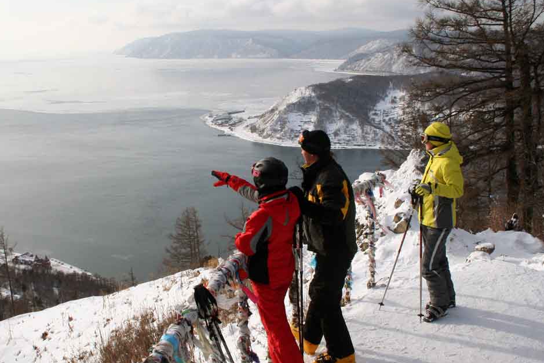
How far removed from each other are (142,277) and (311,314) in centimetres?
3537

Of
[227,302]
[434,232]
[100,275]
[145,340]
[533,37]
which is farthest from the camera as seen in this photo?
[100,275]

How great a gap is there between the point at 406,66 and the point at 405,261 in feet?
35.6

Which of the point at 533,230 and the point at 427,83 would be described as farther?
the point at 427,83

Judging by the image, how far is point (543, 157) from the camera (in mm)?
13112

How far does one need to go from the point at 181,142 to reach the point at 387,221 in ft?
223

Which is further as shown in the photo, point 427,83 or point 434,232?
point 427,83

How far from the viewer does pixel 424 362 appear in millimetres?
3666

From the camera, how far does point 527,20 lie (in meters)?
12.7

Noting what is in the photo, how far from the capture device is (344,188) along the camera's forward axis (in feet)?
10.7

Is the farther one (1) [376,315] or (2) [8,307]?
(2) [8,307]

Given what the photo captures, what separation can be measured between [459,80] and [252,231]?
12.9 m

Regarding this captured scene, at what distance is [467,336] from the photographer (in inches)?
159

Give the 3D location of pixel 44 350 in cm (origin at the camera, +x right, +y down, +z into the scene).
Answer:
(-516, 383, 962)

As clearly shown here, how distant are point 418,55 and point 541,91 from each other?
345cm

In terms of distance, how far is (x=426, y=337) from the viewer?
13.2 ft

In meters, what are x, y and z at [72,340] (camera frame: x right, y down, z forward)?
(-4.47, 3.57, 9.56)

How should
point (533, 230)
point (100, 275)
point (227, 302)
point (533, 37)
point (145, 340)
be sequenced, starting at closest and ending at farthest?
1. point (227, 302)
2. point (145, 340)
3. point (533, 230)
4. point (533, 37)
5. point (100, 275)

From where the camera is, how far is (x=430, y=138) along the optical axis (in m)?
4.19

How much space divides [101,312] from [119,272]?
28979mm

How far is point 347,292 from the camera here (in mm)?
5163

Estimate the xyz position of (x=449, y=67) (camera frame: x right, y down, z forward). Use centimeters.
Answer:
(519, -335, 1351)

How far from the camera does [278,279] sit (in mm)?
3087
